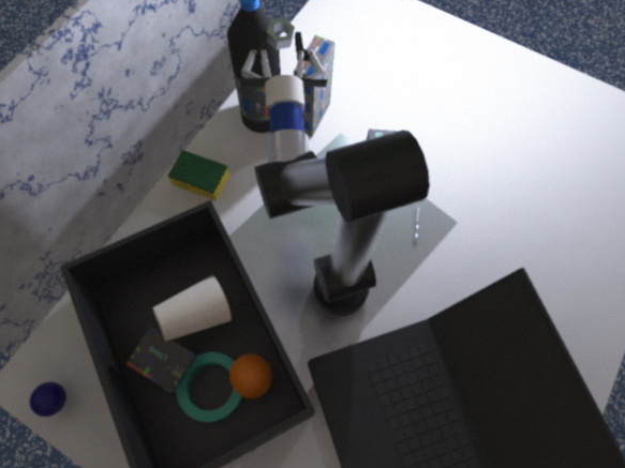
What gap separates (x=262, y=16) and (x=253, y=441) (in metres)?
0.649

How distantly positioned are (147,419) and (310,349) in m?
0.289

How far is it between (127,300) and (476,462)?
0.644 m

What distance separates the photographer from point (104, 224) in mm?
1476

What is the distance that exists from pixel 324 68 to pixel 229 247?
0.369 metres

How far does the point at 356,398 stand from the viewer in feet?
2.778

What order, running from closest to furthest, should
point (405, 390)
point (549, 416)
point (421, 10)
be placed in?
point (549, 416)
point (405, 390)
point (421, 10)

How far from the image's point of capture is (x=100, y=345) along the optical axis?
0.795 meters

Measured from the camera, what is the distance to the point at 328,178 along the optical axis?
541 mm

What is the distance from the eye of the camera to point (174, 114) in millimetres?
1506

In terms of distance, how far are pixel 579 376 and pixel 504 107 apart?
0.615m

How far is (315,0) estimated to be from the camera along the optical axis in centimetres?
120.4

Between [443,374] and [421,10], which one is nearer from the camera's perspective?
[443,374]

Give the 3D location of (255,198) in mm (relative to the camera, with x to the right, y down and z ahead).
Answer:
(-111, -69, 999)

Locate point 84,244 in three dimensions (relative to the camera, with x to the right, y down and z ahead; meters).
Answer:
(-0.644, 0.030, 1.437)

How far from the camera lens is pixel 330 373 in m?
0.862

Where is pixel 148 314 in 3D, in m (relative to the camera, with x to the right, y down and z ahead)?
(-0.290, 0.142, 0.904)

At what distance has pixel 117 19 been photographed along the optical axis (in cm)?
111.2

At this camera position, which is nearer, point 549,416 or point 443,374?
point 549,416

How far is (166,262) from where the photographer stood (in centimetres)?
94.1

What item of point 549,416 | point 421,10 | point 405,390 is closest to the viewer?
point 549,416

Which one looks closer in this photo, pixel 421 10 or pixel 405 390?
pixel 405 390

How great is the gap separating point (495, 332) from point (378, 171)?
435 mm
